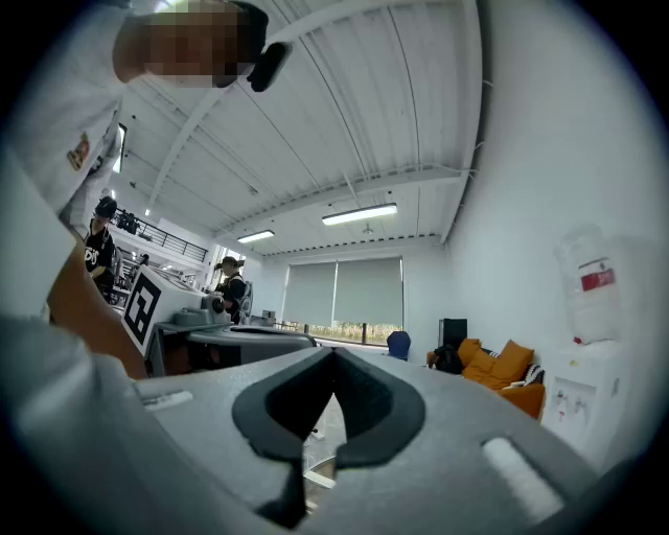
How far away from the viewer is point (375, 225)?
10.822ft

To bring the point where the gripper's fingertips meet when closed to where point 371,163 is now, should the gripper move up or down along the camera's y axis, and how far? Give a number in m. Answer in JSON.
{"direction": "up", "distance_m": 1.477}

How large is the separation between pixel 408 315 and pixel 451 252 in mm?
1699

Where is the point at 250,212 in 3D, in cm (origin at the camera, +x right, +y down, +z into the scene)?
(-181.4, -118.2, 300.4)

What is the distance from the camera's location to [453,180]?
5.451ft

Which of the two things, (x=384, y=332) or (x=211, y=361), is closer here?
(x=211, y=361)

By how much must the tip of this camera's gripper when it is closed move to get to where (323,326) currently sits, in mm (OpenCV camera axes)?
(-319, 1486, 3897)

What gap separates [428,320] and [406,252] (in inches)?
65.29

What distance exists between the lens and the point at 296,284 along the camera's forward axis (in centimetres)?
468.0

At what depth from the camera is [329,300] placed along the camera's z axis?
4145mm

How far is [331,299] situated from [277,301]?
5.773 feet

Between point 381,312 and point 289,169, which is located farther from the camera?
point 381,312

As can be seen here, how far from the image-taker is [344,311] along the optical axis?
3.920m

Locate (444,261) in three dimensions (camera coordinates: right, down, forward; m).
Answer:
(2.507, -0.150, 3.210)

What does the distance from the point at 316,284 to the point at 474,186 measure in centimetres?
406.5

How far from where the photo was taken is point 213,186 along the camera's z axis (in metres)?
2.193

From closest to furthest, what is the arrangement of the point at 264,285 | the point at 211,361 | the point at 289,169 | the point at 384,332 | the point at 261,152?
the point at 211,361 < the point at 261,152 < the point at 289,169 < the point at 384,332 < the point at 264,285

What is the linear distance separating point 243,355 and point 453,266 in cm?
386.3

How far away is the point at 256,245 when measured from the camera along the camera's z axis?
4.486 meters

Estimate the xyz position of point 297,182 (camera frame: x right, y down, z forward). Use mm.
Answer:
(-608, -1360, 2274)

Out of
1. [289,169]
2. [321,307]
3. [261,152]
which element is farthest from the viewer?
[321,307]

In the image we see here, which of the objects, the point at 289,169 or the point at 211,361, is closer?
the point at 211,361

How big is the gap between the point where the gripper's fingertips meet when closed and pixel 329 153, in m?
2.278

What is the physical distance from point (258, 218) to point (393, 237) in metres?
3.135

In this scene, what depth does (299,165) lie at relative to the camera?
1.969m

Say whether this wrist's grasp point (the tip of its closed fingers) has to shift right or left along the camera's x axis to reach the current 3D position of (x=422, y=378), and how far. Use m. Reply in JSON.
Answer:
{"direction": "right", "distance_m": 0.047}

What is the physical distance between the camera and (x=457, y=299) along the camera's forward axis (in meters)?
2.684
